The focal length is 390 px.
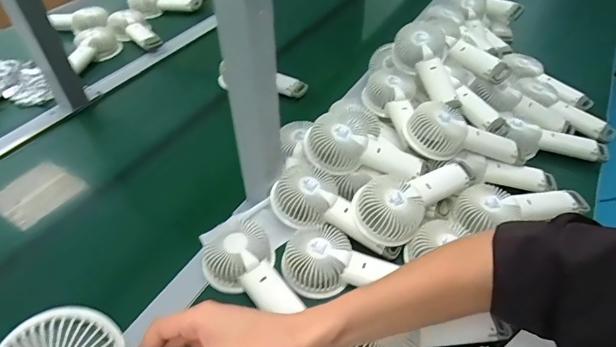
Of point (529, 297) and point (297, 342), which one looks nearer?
point (297, 342)

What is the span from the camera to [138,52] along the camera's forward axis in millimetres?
866

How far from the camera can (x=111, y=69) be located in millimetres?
835

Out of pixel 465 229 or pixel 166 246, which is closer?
pixel 465 229

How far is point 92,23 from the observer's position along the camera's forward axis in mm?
897

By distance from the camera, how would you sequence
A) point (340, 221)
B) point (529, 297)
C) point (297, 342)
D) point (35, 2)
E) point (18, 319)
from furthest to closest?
1. point (18, 319)
2. point (35, 2)
3. point (340, 221)
4. point (529, 297)
5. point (297, 342)

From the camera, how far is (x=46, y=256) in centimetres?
82.6

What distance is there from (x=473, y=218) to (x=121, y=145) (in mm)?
693

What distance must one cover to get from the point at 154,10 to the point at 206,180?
0.44m

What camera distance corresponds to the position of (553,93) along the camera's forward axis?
2.246ft

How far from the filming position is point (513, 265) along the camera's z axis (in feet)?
1.09

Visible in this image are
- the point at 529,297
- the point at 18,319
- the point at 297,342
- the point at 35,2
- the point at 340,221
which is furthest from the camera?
the point at 18,319

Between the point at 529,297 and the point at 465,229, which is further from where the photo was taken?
the point at 465,229

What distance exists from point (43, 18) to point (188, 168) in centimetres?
40.3

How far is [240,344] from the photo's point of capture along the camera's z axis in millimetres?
290

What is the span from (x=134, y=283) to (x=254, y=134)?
60.4 cm

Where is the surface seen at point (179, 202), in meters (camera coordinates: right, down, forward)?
(-0.302, 0.067, 0.911)

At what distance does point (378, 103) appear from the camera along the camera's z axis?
645mm

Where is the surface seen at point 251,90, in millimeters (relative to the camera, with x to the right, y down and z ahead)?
(-61, -90, 420)

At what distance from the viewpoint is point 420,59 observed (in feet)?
2.07

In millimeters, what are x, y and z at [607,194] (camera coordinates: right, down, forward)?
(1542, 107, 2008)

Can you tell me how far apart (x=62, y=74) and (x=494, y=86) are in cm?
72.6

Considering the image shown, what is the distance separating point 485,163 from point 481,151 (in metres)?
0.02
